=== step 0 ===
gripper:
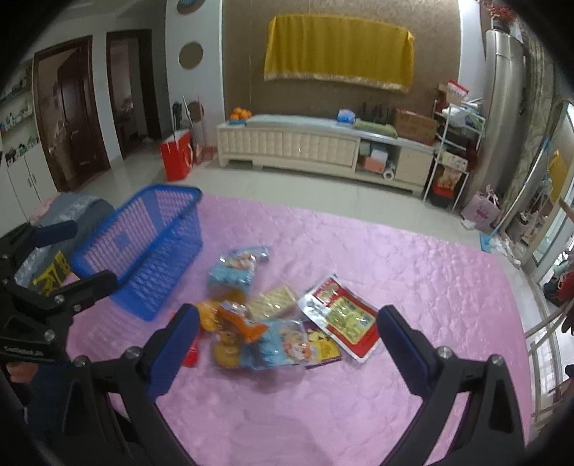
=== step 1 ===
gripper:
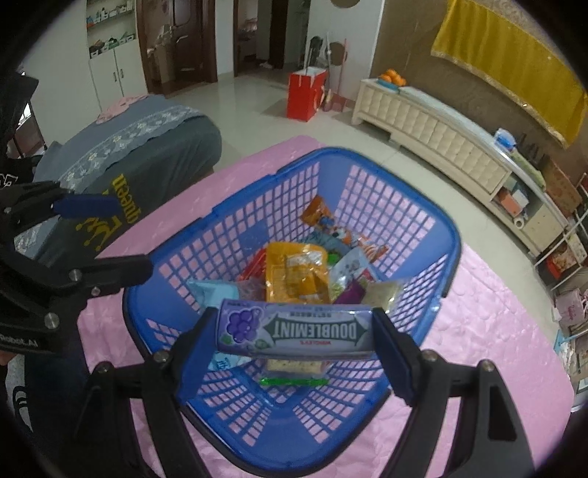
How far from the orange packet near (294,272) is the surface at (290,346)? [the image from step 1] 118 millimeters
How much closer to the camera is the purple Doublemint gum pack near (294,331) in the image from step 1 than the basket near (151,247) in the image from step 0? 177 millimeters
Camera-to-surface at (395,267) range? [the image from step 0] 420 millimeters
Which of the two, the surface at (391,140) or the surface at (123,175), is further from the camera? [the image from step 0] the surface at (123,175)
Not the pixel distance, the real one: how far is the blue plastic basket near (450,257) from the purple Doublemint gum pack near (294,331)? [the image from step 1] 153 millimeters
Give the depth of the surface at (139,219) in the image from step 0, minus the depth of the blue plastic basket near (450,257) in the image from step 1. 248 millimeters
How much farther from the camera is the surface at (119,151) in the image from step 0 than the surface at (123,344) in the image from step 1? 1987 millimeters
